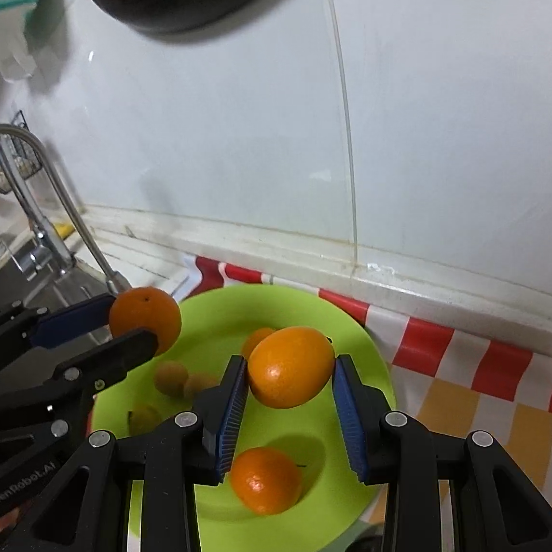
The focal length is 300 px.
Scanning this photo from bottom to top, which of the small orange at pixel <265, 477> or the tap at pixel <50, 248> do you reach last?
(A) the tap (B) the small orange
A

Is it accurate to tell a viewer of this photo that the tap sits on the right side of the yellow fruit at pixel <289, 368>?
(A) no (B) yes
A

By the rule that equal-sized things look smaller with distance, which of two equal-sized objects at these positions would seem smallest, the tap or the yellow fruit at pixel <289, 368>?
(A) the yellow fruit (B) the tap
B

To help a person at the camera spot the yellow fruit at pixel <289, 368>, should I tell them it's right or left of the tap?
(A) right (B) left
A

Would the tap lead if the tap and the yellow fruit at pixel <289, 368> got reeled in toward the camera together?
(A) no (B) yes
A

